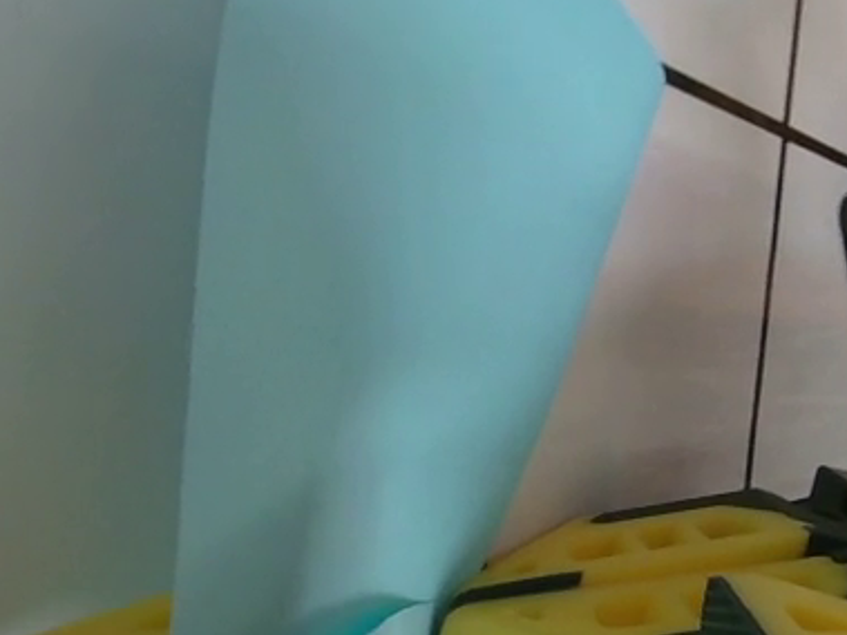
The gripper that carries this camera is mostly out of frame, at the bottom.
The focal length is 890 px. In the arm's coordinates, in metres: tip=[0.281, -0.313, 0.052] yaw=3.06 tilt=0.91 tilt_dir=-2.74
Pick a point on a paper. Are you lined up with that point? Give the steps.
Paper: at (385, 352)
Where the gripper would land, going straight down: (327, 546)
Offset right in the picture ~ 0.013 m
Offset up in the picture ~ 0.023 m
Picture right, in the arm's axes = (cos(yaw), sin(yaw)) = (cos(3.06), sin(3.06)) = (-0.997, 0.082)
Picture up, in the arm's axes = (-sin(yaw), cos(yaw)) = (-0.082, -0.997)
Move = offset right * picture right + offset up * picture up = 0.013 * (-0.997, 0.082) + 0.023 * (-0.082, -0.997) = (-0.015, -0.022) m
Target = tip + move = (0.281, -0.313) + (-0.015, -0.022) = (0.266, -0.335) m
Distance to move = sqrt((-0.015)**2 + (-0.022)**2) = 0.027 m
Lined up (within 0.02 m)? 0.027 >= 0.02, so no
